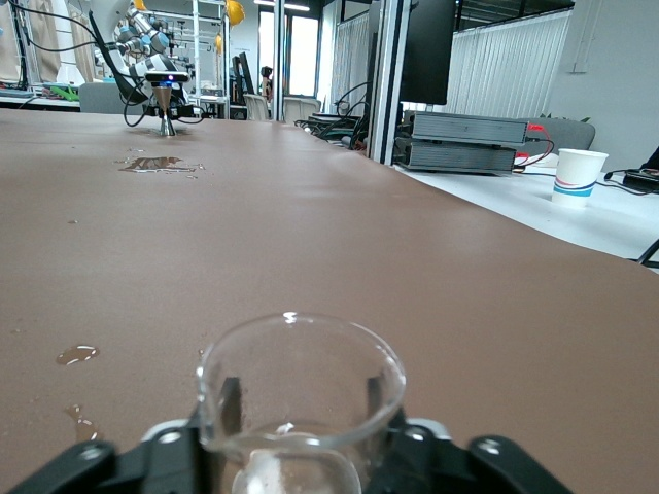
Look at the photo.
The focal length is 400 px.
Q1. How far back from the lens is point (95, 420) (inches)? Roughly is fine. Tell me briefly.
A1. Measured from the camera, point (95, 420) is 6 inches away.

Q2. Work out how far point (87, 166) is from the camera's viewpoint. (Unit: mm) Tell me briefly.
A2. From where the picture was taken, point (87, 166) is about 602 millimetres away.

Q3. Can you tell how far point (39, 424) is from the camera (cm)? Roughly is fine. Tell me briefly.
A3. The range from the camera to point (39, 424) is 15 centimetres.

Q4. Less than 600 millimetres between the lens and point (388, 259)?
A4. yes

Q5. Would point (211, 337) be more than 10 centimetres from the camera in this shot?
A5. yes

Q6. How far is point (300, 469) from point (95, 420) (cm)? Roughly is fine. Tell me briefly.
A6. The 3D distance between point (300, 469) and point (95, 420) comes to 8 centimetres.

